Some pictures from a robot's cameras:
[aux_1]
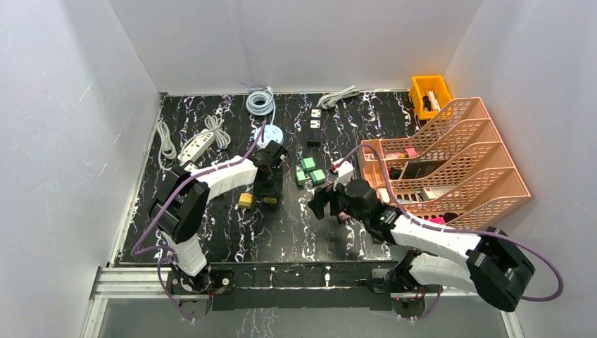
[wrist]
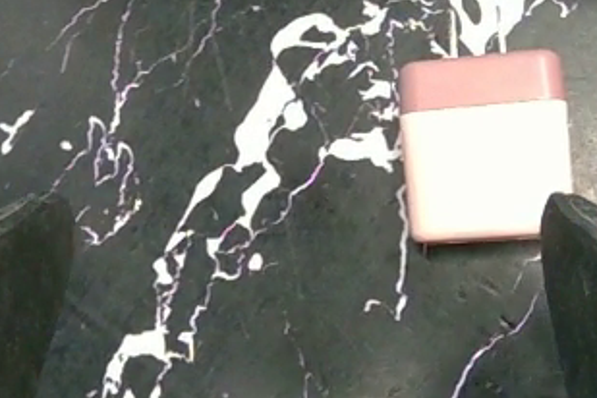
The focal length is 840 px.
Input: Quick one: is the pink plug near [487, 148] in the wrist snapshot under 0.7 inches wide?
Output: No.
